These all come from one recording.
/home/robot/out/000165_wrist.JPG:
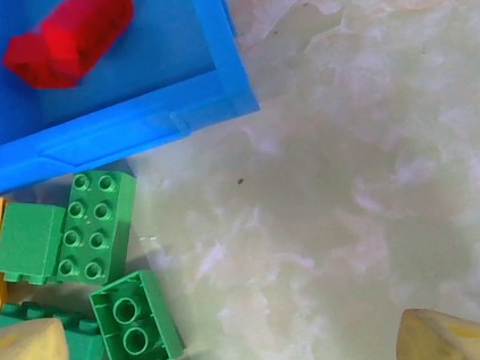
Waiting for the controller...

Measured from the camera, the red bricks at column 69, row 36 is 23.9 cm away.
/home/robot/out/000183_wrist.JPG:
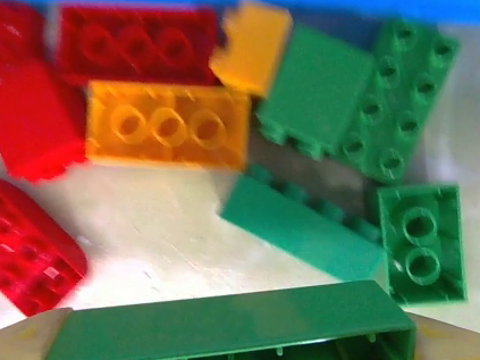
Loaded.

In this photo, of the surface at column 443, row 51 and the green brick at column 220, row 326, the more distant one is the surface at column 443, row 51.
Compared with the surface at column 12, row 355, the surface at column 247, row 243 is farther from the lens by 12.9 cm.
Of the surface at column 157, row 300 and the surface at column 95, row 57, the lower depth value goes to the surface at column 95, row 57.
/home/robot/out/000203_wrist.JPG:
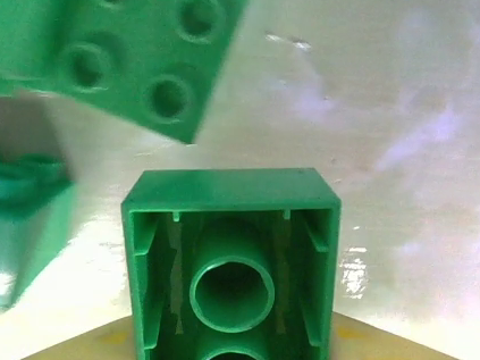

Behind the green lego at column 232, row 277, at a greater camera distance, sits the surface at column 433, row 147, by 2.8 cm.
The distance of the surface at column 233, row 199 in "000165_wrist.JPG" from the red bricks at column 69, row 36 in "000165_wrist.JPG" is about 12.9 cm.
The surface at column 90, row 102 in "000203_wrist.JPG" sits 8.3 cm from the camera.
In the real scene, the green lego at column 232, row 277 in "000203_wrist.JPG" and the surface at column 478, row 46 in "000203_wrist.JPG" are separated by 7.9 cm, point to point.
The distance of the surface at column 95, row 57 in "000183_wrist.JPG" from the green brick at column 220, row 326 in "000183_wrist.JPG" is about 13.6 cm.
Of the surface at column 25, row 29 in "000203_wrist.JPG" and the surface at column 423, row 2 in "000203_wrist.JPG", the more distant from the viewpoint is the surface at column 423, row 2 in "000203_wrist.JPG".
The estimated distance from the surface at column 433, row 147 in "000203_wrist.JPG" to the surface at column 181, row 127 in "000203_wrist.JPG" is 6.3 cm.
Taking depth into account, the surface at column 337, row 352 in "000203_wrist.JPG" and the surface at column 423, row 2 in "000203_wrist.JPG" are 7.9 cm apart.
